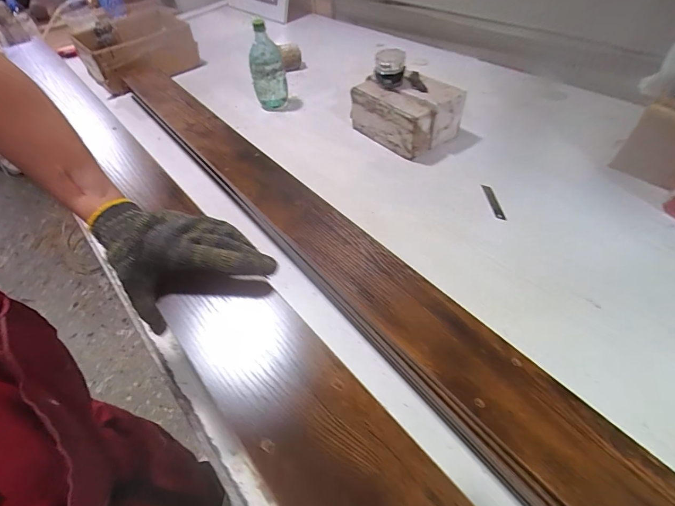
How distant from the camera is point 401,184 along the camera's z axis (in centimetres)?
71.4

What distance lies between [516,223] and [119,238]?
61.1 centimetres

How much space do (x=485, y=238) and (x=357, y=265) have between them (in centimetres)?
25.8

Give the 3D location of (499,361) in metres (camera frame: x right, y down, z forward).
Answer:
(0.186, 0.125, 0.396)

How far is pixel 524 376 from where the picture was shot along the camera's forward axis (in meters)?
0.383

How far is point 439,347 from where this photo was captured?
1.352ft

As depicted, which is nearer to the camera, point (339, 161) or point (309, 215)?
point (309, 215)

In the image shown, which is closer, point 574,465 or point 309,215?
point 574,465

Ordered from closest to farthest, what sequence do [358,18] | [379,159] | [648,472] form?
[648,472] → [379,159] → [358,18]

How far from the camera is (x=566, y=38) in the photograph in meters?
0.972

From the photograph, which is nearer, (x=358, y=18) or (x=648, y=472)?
(x=648, y=472)

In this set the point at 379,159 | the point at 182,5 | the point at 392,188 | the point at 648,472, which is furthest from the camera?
the point at 182,5

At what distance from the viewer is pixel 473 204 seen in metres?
0.668

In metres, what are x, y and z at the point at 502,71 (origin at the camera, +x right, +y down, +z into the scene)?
(0.474, -0.522, 1.004)

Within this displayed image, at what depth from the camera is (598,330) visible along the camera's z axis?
485mm

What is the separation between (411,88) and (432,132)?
115mm

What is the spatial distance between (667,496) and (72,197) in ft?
2.063

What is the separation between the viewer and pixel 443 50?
1.087 meters

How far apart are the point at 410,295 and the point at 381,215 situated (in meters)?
0.251

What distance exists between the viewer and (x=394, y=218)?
0.665 meters

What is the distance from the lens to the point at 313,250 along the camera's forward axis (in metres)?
0.529

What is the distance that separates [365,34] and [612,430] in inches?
56.95

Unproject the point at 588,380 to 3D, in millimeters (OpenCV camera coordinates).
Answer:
(327, 167, 452)
